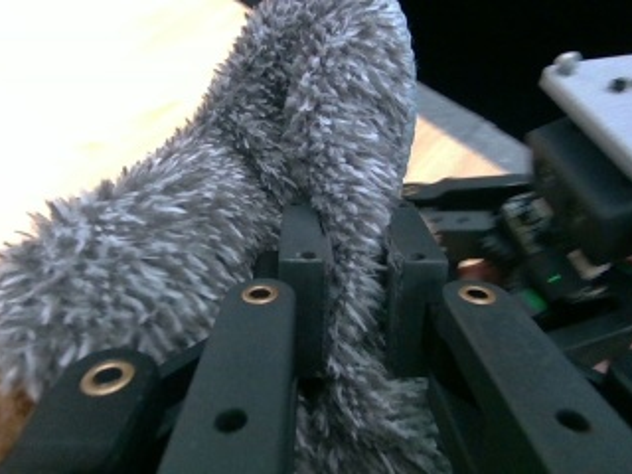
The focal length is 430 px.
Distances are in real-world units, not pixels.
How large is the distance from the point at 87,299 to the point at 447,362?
8.0 centimetres

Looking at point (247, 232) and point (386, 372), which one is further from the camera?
point (247, 232)

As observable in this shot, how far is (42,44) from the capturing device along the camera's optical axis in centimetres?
32.9

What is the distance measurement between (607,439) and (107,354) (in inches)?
2.70

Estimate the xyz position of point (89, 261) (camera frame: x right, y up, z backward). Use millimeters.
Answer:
(-54, -6, -102)

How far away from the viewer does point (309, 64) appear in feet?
0.37

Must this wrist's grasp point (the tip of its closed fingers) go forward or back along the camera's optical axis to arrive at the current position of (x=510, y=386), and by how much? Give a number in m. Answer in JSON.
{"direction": "back", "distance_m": 0.051}

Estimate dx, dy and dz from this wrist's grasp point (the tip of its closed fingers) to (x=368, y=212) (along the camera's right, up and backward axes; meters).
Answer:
(0.007, 0.001, 0.007)

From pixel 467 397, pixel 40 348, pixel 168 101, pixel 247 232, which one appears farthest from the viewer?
pixel 168 101

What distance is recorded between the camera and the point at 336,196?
103mm

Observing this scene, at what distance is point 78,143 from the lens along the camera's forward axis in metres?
0.28

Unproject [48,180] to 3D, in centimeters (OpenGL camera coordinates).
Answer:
(-16.4, 3.4, -26.2)

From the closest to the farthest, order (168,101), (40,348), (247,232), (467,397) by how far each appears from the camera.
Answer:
(467,397), (40,348), (247,232), (168,101)

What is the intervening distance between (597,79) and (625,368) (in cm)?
10.6

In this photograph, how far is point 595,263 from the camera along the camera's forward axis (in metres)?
0.13

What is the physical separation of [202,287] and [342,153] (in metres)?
0.05

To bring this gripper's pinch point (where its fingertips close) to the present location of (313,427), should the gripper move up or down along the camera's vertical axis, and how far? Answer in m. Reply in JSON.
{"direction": "down", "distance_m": 0.046}

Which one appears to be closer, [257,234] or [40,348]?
[40,348]

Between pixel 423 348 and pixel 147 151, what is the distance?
259 millimetres

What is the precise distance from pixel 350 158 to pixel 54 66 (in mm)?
314

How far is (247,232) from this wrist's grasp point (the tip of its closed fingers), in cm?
2.7

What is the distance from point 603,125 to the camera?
0.400 feet

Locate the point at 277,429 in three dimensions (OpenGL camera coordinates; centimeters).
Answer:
(-0.5, -2.3, -5.1)

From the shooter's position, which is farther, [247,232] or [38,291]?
[247,232]

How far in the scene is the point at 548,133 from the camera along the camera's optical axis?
5.63 inches

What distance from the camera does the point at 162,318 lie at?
10.1 centimetres

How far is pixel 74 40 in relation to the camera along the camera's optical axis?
1.118ft
